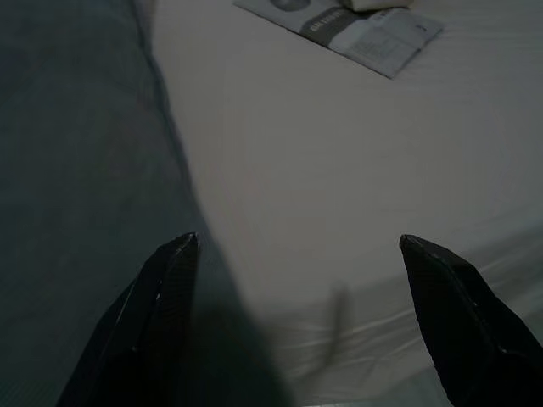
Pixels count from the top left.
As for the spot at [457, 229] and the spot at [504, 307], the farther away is the spot at [457, 229].
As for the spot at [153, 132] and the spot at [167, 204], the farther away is the spot at [153, 132].
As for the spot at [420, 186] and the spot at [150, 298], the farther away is the spot at [420, 186].
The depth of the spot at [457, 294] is 79 millimeters.
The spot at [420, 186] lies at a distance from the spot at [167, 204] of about 184 millimeters.
